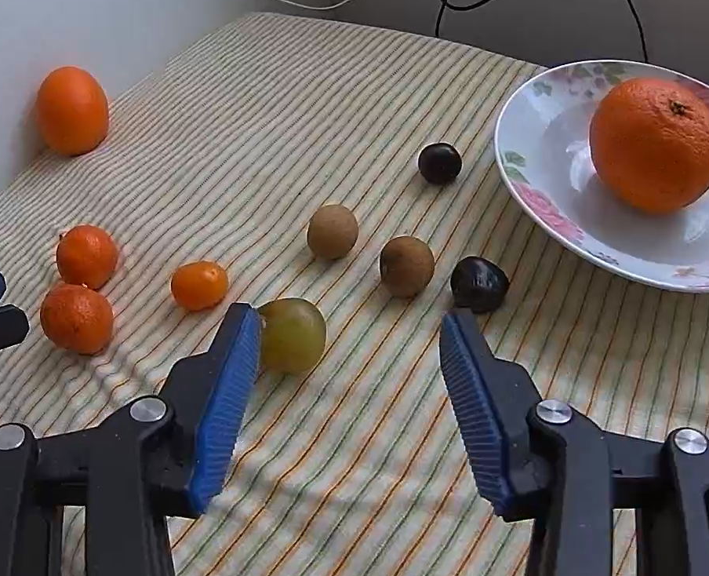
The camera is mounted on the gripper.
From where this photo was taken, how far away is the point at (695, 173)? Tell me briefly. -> Depth: 0.178 m.
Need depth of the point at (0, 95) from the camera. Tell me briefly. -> The point at (0, 95) sits about 0.302 m away.
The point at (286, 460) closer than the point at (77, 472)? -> no
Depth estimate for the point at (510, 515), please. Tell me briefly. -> I'd estimate 0.071 m.
